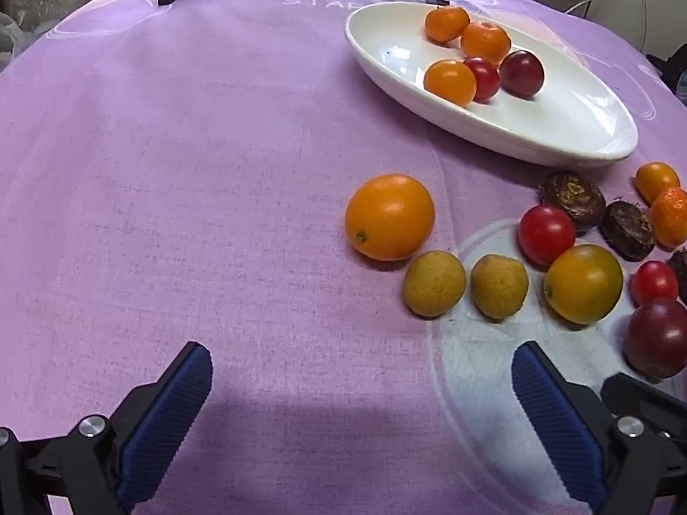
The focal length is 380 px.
For the white plate @ (x=575, y=123) versus the yellow-green fruit @ (x=434, y=285), the deeper object is the white plate.
From the image, the width of the yellow-green fruit @ (x=434, y=285) is estimated at 1.1 inches.
A string stretched from the yellow-green fruit @ (x=434, y=285) to the white plate @ (x=575, y=123) would measure 9.3 inches.
